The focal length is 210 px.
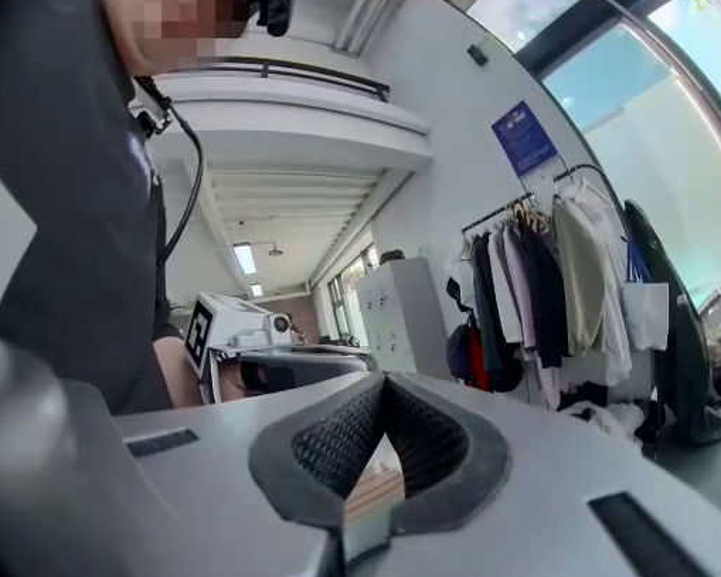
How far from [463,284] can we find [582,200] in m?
0.825

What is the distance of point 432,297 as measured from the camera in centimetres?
196.1

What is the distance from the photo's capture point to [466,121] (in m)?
1.260

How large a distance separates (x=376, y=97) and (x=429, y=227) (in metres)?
1.694

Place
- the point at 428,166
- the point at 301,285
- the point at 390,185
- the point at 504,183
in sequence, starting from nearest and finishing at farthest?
the point at 504,183 → the point at 428,166 → the point at 390,185 → the point at 301,285

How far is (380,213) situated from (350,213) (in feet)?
1.900

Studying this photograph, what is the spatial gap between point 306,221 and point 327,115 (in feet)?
5.726

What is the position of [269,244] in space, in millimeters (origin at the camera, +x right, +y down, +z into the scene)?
(-1305, -609, 2959)

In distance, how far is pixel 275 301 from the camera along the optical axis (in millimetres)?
4949

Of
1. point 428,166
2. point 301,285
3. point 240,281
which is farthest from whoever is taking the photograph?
point 301,285

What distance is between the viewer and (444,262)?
180.5cm

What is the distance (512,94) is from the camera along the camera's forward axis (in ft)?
2.889

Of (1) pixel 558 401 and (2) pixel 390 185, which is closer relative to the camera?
(1) pixel 558 401

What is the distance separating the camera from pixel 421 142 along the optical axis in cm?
167.1

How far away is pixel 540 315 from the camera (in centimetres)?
72.8

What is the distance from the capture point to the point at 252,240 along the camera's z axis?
10.026ft

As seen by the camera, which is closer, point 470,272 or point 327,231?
point 470,272

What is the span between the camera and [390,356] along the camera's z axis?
209.7 centimetres

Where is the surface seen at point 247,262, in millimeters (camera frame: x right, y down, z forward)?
(-1647, -346, 2967)

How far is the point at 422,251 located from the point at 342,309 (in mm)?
3001

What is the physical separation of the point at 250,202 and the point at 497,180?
95.12 inches

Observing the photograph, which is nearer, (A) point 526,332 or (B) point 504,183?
(A) point 526,332

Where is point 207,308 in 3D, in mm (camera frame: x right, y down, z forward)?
(-133, 19, 170)
